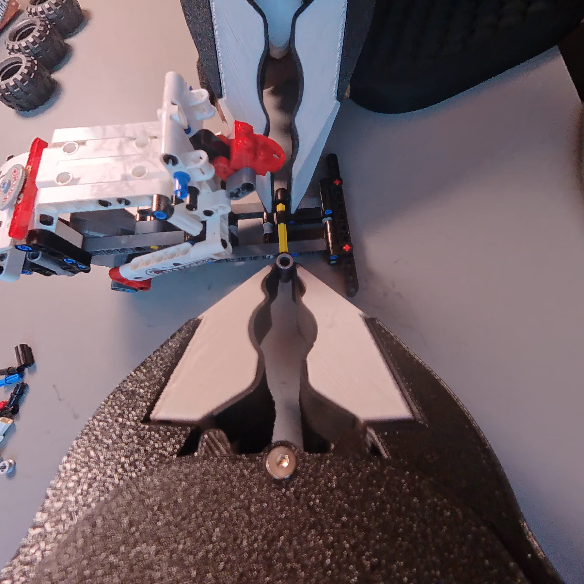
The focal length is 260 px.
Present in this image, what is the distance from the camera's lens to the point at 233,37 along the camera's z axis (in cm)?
13.0

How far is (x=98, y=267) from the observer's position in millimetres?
202

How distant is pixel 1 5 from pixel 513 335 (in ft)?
2.099

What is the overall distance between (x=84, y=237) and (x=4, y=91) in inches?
10.29

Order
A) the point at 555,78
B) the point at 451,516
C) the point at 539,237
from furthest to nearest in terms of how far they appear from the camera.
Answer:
the point at 555,78 > the point at 539,237 > the point at 451,516

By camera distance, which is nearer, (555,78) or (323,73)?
(323,73)

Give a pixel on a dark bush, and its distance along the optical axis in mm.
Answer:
[285, 262], 132 mm

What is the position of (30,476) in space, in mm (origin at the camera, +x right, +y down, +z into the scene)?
(-162, 115, 158)

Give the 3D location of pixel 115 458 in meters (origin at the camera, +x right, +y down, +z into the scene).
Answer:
(-0.038, 0.036, 0.055)

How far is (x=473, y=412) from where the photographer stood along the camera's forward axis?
0.445 feet

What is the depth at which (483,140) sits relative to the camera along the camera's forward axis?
18.5 centimetres

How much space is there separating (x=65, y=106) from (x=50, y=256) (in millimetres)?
251

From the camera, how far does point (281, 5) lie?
0.462ft

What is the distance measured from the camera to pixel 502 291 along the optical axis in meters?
0.152

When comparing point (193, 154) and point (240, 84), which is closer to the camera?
point (193, 154)

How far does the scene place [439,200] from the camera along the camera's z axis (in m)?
0.176

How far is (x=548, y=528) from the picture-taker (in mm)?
117

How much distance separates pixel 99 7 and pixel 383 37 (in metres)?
0.355
